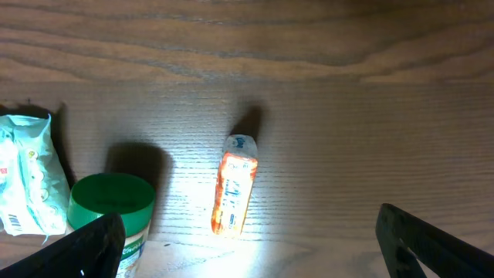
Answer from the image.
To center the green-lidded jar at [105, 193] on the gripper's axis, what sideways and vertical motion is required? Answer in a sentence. Go 117 millimeters left and 57 millimeters down.
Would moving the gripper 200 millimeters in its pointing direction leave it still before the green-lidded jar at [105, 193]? Nope.
